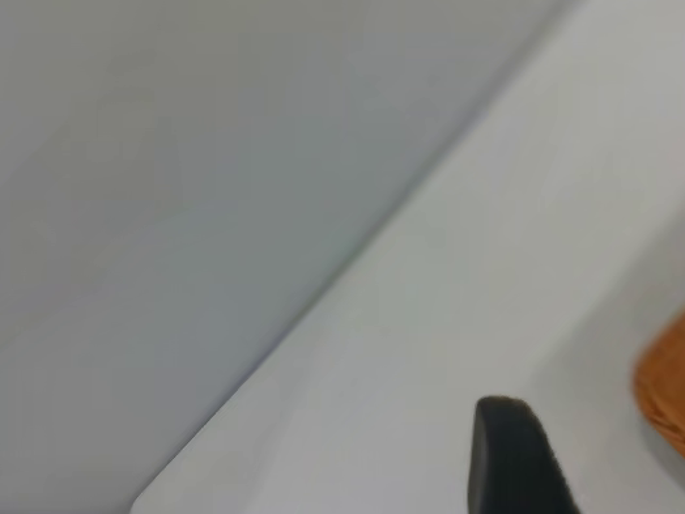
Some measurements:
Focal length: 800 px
pixel (536, 276) camera depth (metres) ... 0.772
real distance pixel (403, 471) to pixel (536, 276) (metres) ... 0.226
pixel (537, 306) camera depth (metres) ... 0.760
camera range to pixel (594, 90) (metres) ... 0.816
pixel (337, 289) camera depth (metres) ... 0.869
